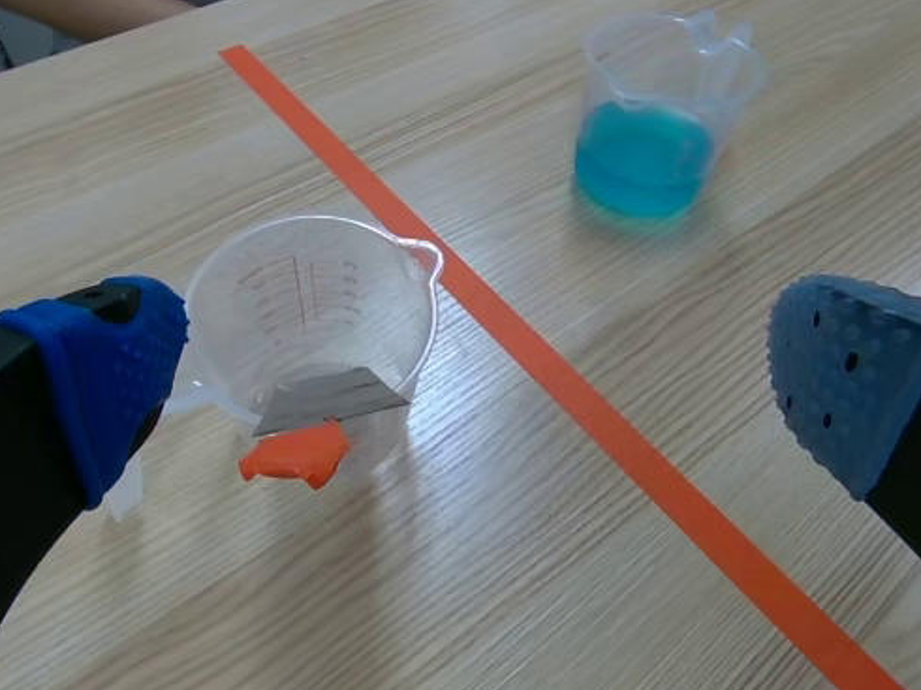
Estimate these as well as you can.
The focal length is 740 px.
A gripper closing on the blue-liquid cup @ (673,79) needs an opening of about 7.5 centimetres.
